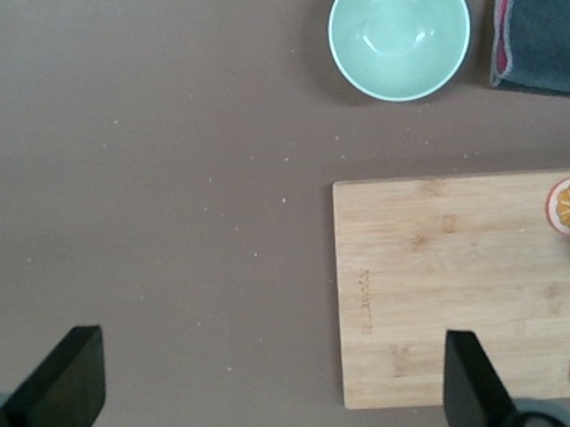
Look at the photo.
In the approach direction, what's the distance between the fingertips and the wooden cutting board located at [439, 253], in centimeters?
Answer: That'd be 38.9 cm.
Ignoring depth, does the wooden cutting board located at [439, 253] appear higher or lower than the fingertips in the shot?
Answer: The wooden cutting board located at [439, 253] is higher in the shot.
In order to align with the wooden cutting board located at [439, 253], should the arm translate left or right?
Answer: That's right.
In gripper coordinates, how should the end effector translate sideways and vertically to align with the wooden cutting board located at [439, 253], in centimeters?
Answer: Move 13.2 cm to the right and 10.4 cm down.
